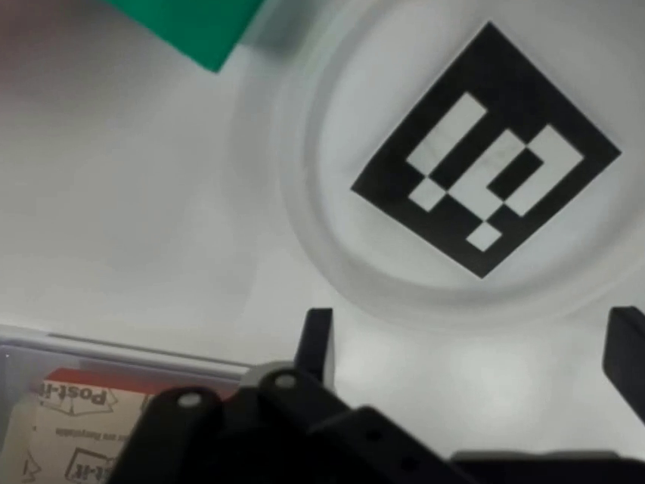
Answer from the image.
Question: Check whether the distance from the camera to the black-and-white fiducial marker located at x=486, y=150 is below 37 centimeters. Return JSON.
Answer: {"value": true}

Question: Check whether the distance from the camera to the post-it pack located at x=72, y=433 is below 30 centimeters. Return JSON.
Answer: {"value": true}

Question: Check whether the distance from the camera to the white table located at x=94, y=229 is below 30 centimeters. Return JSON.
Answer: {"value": true}

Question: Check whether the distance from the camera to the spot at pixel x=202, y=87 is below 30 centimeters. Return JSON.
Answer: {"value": true}

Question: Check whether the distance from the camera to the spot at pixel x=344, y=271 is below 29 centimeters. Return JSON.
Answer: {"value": true}

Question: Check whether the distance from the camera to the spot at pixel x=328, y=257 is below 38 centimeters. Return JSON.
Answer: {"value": true}

